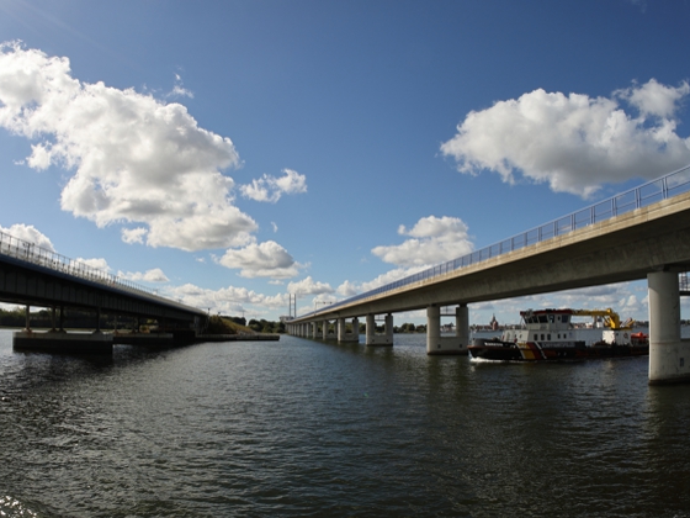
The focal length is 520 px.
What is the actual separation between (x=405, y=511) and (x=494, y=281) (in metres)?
46.6

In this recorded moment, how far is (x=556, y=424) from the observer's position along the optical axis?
2384 cm

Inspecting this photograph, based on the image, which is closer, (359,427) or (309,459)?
(309,459)

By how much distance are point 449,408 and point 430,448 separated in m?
9.00

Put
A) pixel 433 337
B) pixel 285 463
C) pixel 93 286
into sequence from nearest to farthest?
pixel 285 463
pixel 93 286
pixel 433 337

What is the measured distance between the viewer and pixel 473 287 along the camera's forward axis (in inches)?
2483

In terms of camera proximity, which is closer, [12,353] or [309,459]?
[309,459]

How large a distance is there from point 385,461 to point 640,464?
25.6 feet

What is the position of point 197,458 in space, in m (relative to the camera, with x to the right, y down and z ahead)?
(-4.82, 6.47, 16.38)

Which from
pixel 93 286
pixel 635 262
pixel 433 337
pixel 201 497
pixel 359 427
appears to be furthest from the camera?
pixel 433 337

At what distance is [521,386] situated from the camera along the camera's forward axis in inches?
1496

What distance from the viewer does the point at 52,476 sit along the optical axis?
45.1 feet

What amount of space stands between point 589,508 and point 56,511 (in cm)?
1267

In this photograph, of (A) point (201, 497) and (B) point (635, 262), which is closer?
(A) point (201, 497)

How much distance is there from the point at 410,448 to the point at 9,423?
54.7 feet

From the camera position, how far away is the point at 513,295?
60624 millimetres

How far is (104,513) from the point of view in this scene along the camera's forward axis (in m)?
11.4

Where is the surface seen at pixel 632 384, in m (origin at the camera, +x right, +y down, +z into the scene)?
(19.93, 8.84, 39.99)

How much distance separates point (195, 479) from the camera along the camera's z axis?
14216mm

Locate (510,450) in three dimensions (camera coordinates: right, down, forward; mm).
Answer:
(5553, 6591, 18864)

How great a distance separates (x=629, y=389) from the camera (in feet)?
121

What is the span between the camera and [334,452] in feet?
58.6

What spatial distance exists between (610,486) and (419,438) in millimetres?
6669
